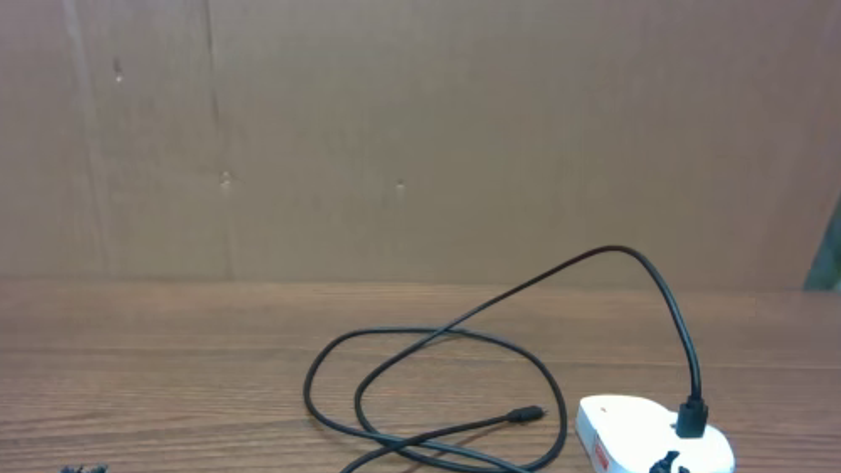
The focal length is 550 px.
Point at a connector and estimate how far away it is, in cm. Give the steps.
Position in the image: (692, 419)
Edge pixels: (687, 437), (698, 398)
Apparent size = √((698 − 687)² + (437 − 398)²) = 41 px
Real size ≈ 2.2 cm
Distance from the camera = focal length × real size ÷ apparent size = 550 × 2.2 ÷ 41 = 29.5 cm
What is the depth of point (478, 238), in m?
0.62
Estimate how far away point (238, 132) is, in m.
0.58
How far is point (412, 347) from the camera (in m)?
0.50
